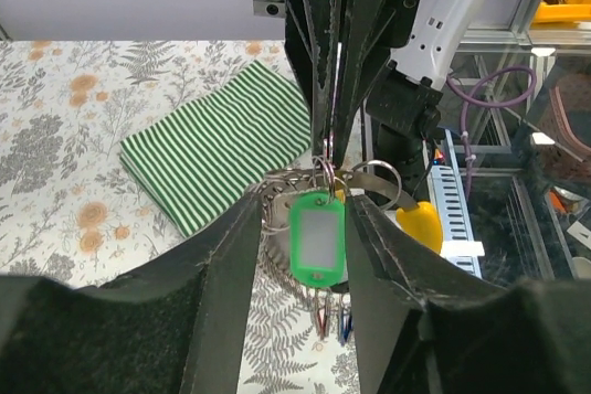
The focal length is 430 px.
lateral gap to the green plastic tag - 0.6 centimeters right.
